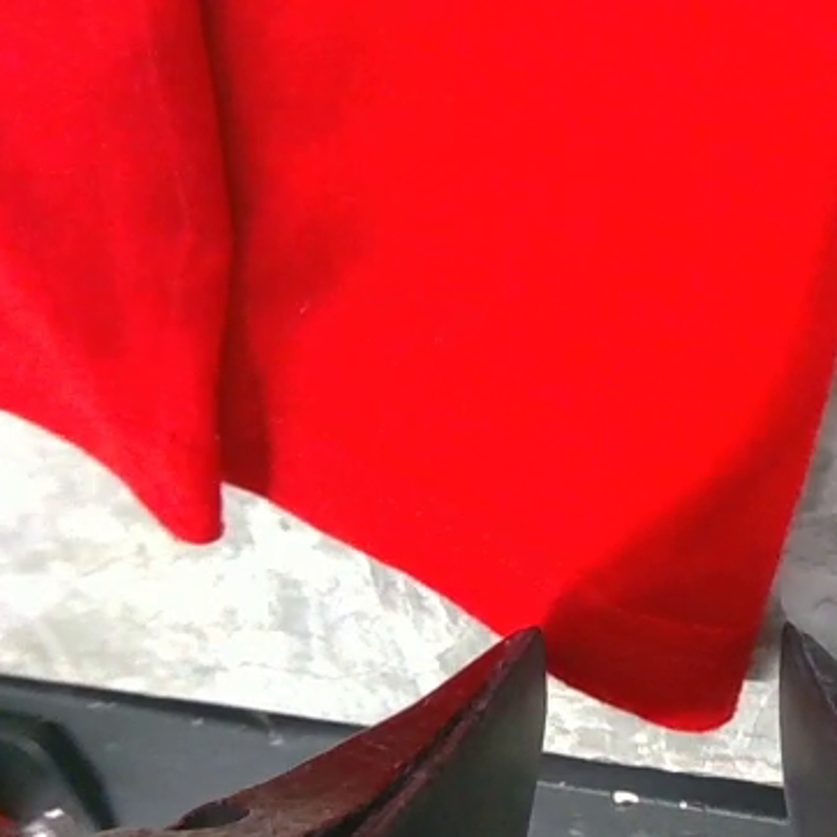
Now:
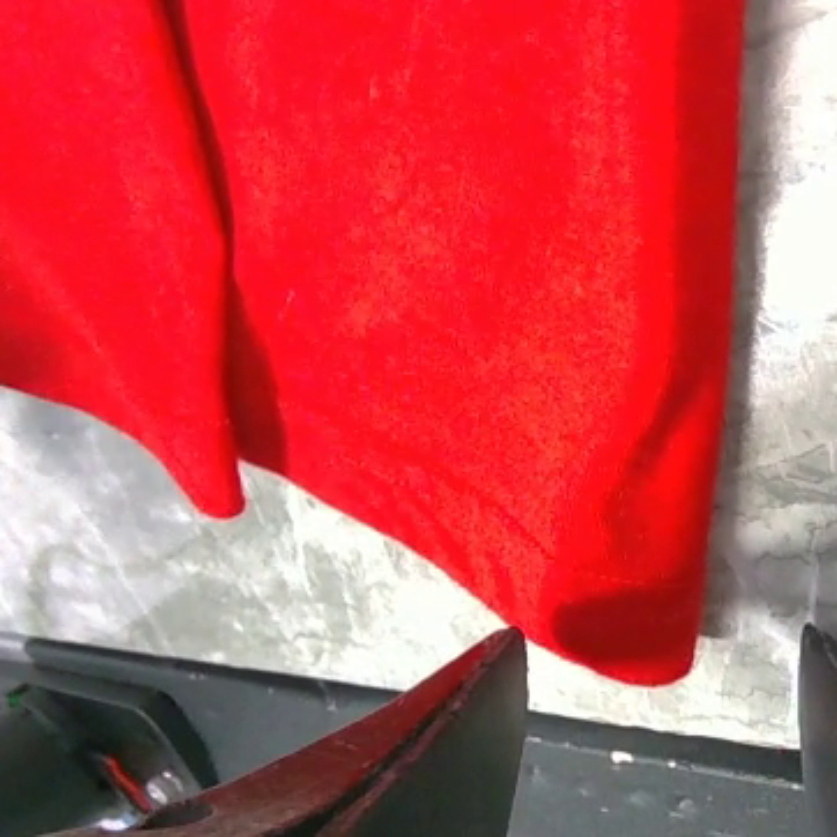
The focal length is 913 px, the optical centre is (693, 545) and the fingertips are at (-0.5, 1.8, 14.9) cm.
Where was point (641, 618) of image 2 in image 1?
[681, 655]
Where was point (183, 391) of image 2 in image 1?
[165, 405]
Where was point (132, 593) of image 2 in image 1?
[28, 612]
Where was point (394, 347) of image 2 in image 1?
[430, 369]
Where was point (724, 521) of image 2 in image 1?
[787, 565]
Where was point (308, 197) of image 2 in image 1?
[349, 206]
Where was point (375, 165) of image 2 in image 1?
[437, 174]
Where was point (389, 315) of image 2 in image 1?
[433, 335]
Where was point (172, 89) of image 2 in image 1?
[196, 82]
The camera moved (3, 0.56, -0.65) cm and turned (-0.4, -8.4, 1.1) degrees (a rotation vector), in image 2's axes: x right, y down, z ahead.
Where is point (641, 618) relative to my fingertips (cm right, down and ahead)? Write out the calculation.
Same point in image 1: (681, 655)
Lens distortion: small
Without the rotation = (681, 655) rotated by (0.4, 8.4, -1.1) degrees = (818, 648)
Parallax in x = 818 − 641 = 177 px
Pixels from centre = 818 − 693 = 125 px
Depth = (focal length × move right − pixels from centre × move ahead) / parallax = (913 × 3 − 125 × (-0.65)) / 177 = (2739 − (-81.25)) / 177 = 2820.25 / 177 = 15.9 cm
Right of the camera = (x − centre x) × depth / focal length = (641 − 693) × 15.9 / 913 = -0.9 cm
Down from the camera = (y − centre y) × depth / focal length = (618 − 545) × 15.9 / 913 = 1.3 cm
Offset = (right, down, depth) − fingertips = (-0.9, 1.3, 15.9) − (-0.5, 1.8, 14.9) = (-0.4, -0.5, 1.0) cm
Between the fingers? maybe
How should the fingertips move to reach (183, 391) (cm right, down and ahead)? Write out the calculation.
Same point in image 1: (165, 405)
Lens distortion: small
Without the rotation = (165, 405) rotated by (0.4, 8.4, -1.1) degrees = (328, 417)
Parallax in x = 328 − 183 = 145 px
Pixels from centre = 328 − 693 = -365 px
Depth = (focal length × move right − pixels from centre × move ahead) / parallax = (913 × 3 − (-365) × (-0.65)) / 145 = (2739 − 237.25) / 145 = 2501.75 / 145 = 17.3 cm
Right of the camera = (x − centre x) × depth / focal length = (183 − 693) × 17.3 / 913 = -9.7 cm
Down from the camera = (y − centre y) × depth / focal length = (391 − 545) × 17.3 / 913 = -2.9 cm
Offset = (right, down, depth) − fingertips = (-9.7, -2.9, 17.3) − (-0.5, 1.8, 14.9) = (-9.2, -4.7, 2.4) cm
Between the fingers? no
